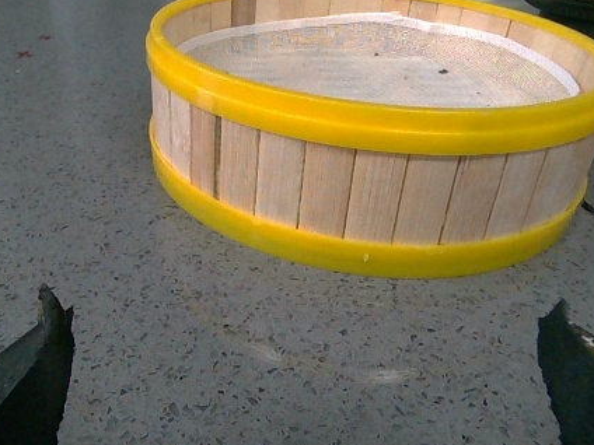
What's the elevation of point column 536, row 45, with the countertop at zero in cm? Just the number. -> 5.4
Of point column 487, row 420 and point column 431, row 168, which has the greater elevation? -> point column 431, row 168
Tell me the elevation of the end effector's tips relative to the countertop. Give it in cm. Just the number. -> 6.0
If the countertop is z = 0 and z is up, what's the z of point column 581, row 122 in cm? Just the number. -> 5.9
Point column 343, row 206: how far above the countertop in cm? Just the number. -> 2.9
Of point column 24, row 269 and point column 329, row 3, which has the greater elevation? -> point column 329, row 3
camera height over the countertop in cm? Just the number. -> 13.1
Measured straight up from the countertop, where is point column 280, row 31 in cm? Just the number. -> 4.1
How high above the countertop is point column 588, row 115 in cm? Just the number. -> 6.0
